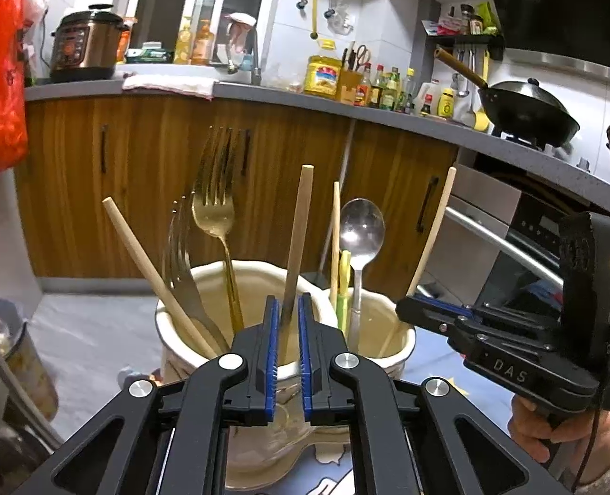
Q1. From this vantage point, how far off is point [234, 405] in centimeters? Just the number.
A1. 6.8

Q2. Give me the depth of point [480, 34]. Answer in centimeters. Just the number.
A2. 78.8

Q3. Say which is nearer to the lens: point [115, 18] or point [309, 8].
A3. point [115, 18]

Q4. Which lies at a shorter distance from the camera: point [482, 264] or point [241, 233]?
A4. point [482, 264]

Q5. What's the length of the vector from point [115, 18] to point [480, 34] in centimeters? Just the number.
A5. 138.2

Q6. Please tell me the depth of point [411, 428] as seen from the camera. Answer in centimeters. Just the number.
A6. 6.9

Q7. What is the Euclidean distance between point [411, 428] and point [309, 8] in centimeters? Just the number.
A7. 165.5

Q8. Work out how far point [241, 233] is from point [234, 405]. Answer in centimeters. Just the number.
A8. 98.4

